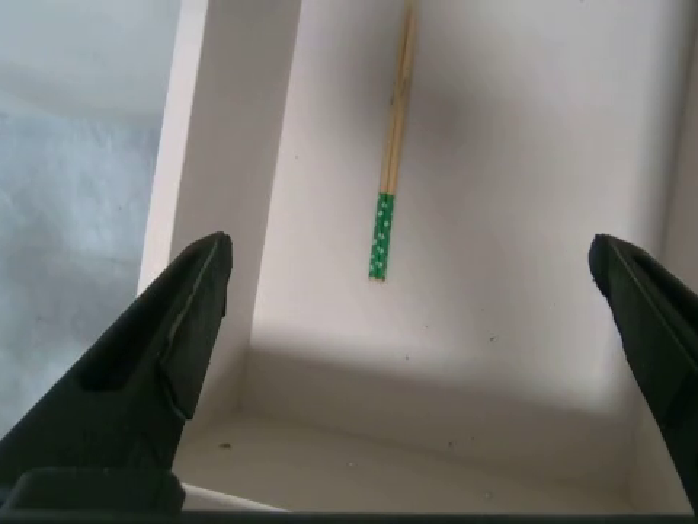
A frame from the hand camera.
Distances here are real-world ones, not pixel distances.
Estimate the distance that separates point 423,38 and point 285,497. around 14.0in
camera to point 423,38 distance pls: around 15.3in
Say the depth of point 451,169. around 15.3in
